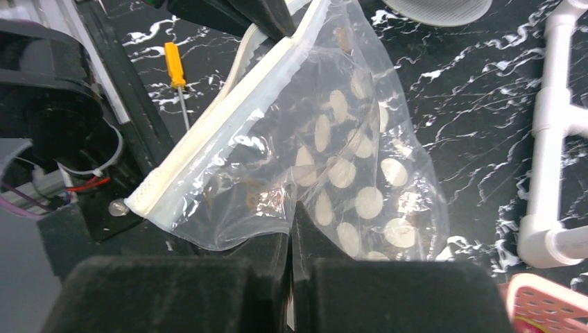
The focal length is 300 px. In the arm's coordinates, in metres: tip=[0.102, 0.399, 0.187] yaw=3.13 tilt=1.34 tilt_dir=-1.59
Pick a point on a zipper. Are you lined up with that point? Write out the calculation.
Zipper: at (222, 115)
Going straight down, the gripper lands at: (285, 265)
Offset right in the image ≈ -0.025 m
Offset up in the image ≈ 0.013 m
Image right, in the arm's axes = (cos(yaw), sin(yaw)) = (cos(3.13), sin(3.13)) = (-1.000, 0.012)
Image up, in the arm's axes = (-sin(yaw), cos(yaw)) = (-0.012, -1.000)
Move = offset right · image right + offset up · image up = -0.025 · (-1.000, 0.012) + 0.013 · (-0.012, -1.000) = (0.025, -0.013) m
New position = tip + move = (0.102, 0.399) + (0.025, -0.013) = (0.127, 0.386) m
Distance to move = √(0.025² + (-0.013)²) = 0.028 m
Lined up (within 0.02 m)? 0.028 ≥ 0.02, so no
